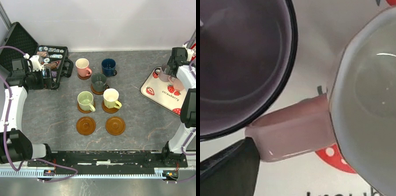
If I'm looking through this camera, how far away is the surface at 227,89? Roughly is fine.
Roughly 25 cm.
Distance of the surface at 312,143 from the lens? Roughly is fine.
Roughly 16 cm.
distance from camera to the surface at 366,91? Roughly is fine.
Roughly 23 cm.
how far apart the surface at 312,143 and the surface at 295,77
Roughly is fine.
Roughly 10 cm.
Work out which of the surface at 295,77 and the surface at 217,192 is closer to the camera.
The surface at 217,192.
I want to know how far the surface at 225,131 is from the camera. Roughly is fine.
Roughly 17 cm.
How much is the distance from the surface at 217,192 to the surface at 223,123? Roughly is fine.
Roughly 6 cm.
